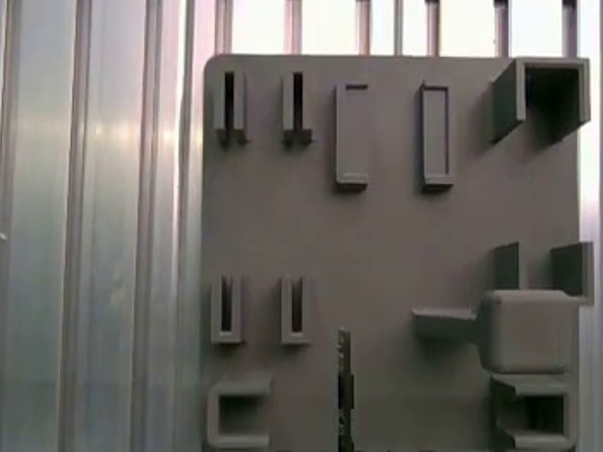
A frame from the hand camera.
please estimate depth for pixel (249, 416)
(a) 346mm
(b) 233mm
a
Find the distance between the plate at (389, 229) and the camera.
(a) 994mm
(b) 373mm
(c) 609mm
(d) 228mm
b
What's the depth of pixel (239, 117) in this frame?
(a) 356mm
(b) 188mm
a
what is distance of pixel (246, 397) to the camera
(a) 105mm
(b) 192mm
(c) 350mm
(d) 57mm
c
